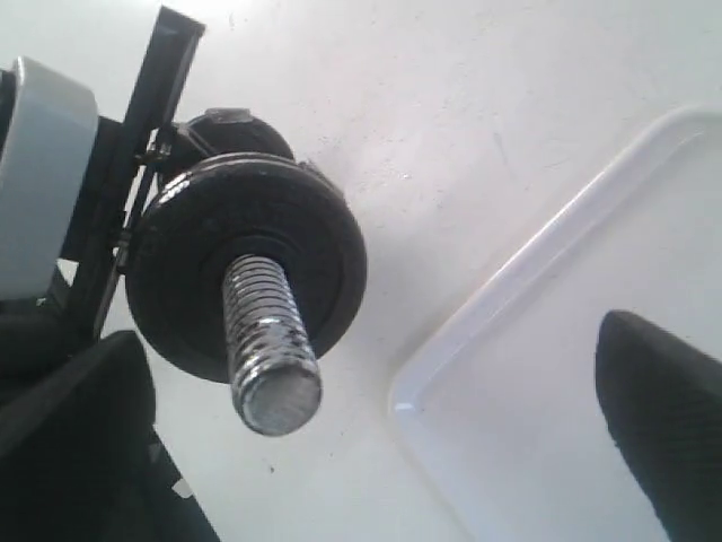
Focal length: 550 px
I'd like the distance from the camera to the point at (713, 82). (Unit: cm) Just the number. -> 31.3
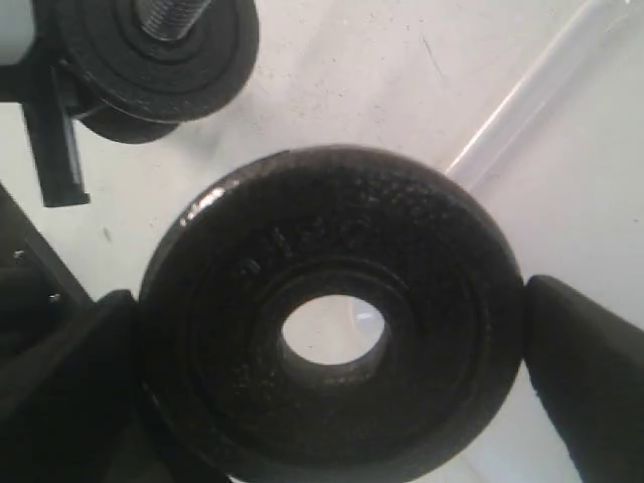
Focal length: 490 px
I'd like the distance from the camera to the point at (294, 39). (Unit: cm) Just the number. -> 39.3
